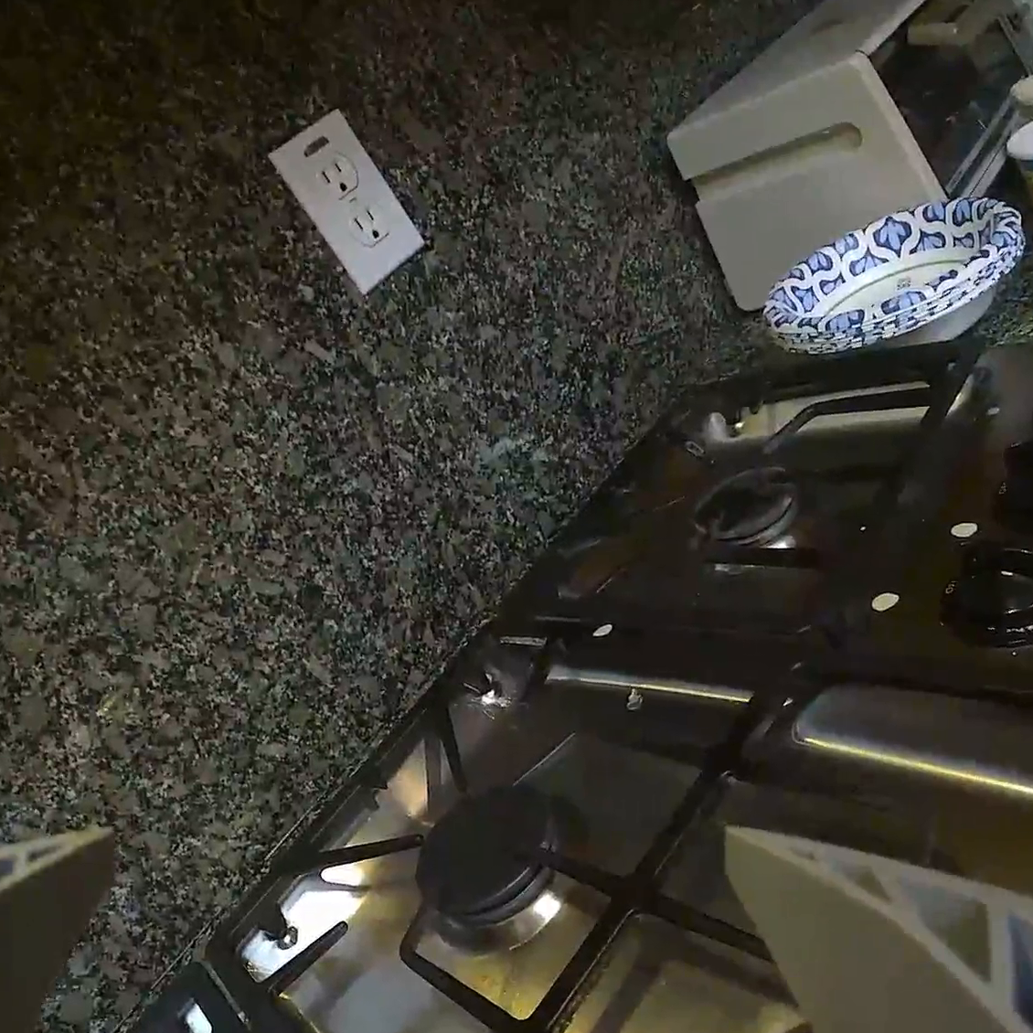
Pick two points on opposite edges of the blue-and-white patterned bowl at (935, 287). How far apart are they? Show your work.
Real size ≈ 17.4 cm
Edges: (769, 297), (1019, 257)
Apparent size = √((1019 - 769)² + (297 - 257)²) = 253 px
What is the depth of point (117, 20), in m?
0.51
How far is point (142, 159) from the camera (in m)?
0.53
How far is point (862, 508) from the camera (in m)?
0.50
